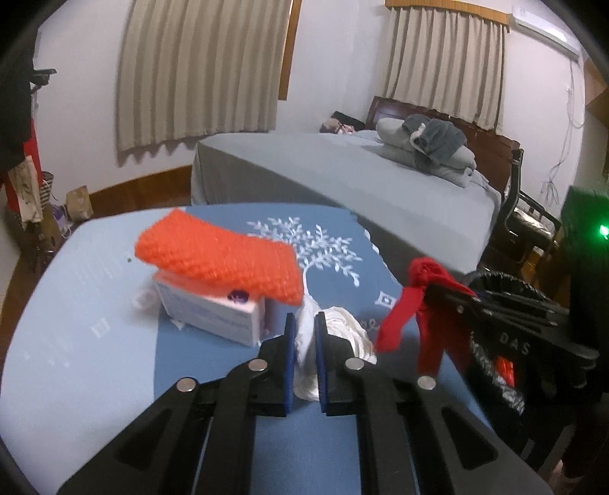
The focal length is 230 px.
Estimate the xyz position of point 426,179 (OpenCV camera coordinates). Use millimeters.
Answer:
(703, -464, 1158)

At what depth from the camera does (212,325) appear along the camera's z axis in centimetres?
20.0

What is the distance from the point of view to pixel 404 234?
1.917 ft

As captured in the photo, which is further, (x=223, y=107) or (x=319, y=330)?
(x=223, y=107)

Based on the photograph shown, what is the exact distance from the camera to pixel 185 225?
0.640 ft

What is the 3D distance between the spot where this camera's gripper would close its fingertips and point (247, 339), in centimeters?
9.4

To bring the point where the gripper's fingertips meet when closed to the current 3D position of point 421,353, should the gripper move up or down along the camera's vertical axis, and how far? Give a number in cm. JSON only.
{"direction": "down", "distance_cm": 3.4}

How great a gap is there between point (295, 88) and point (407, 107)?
4.158ft

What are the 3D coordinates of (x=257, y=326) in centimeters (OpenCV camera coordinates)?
(-4.2, 6.0, 20.1)

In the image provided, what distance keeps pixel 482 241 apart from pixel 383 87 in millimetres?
2488

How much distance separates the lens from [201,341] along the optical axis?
7.89 inches

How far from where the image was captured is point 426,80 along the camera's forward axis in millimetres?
1679

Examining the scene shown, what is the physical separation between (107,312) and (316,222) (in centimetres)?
36.1

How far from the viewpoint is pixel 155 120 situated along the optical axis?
1.32 metres

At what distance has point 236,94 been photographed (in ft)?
5.40

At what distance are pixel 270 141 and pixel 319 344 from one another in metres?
1.41

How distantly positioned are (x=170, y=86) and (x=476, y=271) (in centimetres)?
214.8

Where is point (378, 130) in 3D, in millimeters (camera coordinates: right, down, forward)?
(556, -966, 1490)

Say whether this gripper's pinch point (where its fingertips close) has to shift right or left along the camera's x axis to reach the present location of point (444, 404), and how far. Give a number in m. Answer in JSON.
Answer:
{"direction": "right", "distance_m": 0.043}

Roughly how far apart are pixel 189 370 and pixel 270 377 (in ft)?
0.47

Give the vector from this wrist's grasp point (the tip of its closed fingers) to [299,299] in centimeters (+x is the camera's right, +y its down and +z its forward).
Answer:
(-0.4, -0.3, 5.2)

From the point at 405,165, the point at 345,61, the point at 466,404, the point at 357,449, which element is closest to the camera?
the point at 357,449

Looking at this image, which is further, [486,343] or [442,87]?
[442,87]

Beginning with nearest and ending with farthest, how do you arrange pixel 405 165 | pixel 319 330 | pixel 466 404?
pixel 319 330 → pixel 466 404 → pixel 405 165

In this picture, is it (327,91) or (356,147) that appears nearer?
(356,147)

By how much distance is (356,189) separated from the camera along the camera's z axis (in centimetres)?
74.3

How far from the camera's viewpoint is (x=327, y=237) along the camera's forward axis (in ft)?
1.26
